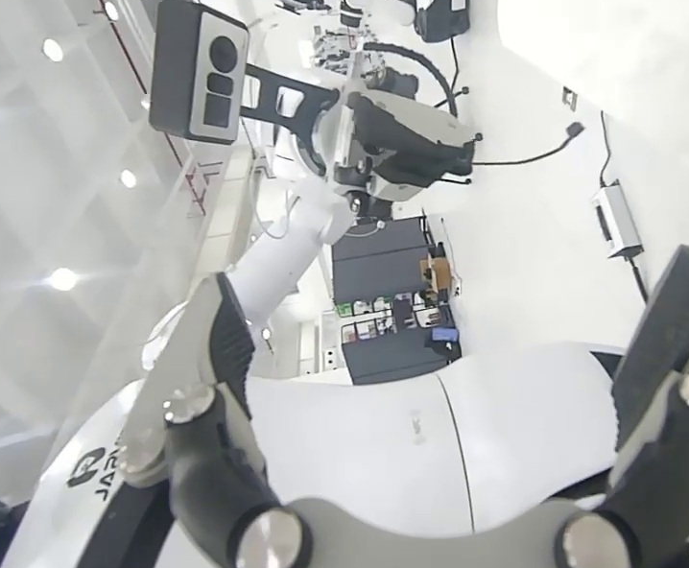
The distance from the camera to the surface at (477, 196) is 3332 mm.
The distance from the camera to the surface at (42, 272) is 5229 mm.
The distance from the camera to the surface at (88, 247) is 5757 mm.
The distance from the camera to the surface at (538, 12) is 490 mm.
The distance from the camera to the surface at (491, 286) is 3416 mm.
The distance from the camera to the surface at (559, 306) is 2108 mm.
